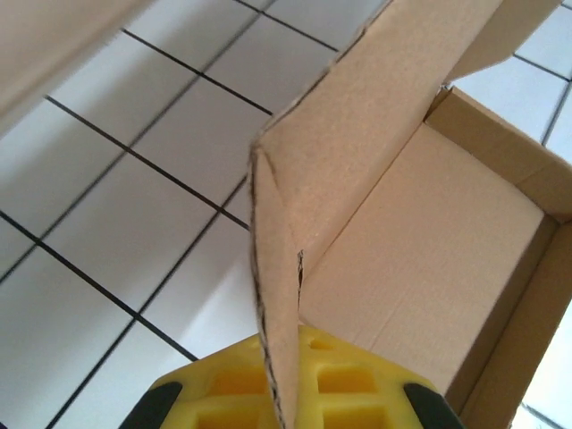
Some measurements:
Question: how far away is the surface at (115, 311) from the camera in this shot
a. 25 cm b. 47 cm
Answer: a

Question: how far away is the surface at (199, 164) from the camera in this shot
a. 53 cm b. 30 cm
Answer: b

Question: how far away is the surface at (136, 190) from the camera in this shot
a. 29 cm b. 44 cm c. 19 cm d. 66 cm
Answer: a

